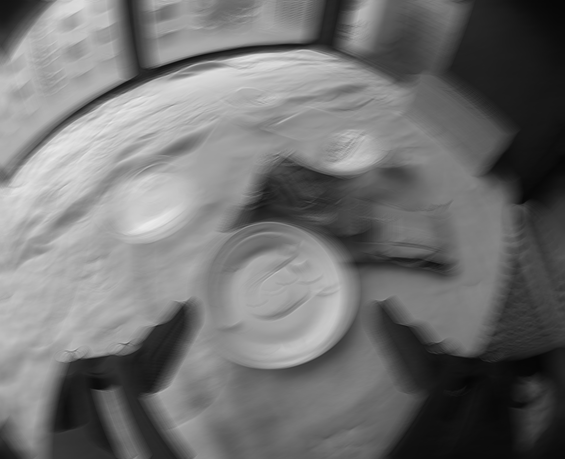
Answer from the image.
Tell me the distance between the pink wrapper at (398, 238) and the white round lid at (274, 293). 10.4 cm.
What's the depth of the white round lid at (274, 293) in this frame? 14.0 cm.
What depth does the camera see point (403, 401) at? 10.4 cm.
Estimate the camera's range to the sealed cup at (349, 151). 19.1 cm.
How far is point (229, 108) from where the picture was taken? 27.6 cm.
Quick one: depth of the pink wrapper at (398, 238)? 15.8 cm.
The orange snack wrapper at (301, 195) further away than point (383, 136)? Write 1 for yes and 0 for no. 0
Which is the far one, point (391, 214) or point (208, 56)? Point (208, 56).
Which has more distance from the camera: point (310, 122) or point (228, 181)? Point (310, 122).
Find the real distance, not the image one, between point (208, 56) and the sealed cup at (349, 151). 54.1 cm.
